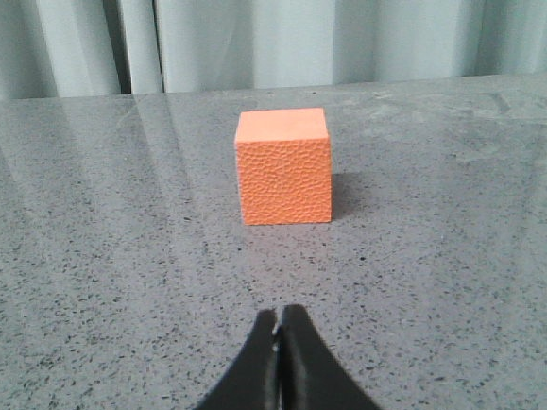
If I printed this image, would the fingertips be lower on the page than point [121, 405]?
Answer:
No.
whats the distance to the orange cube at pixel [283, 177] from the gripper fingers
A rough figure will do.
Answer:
The fingertips are 19 centimetres from the orange cube at pixel [283, 177].
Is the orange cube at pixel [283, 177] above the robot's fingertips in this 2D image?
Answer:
Yes.
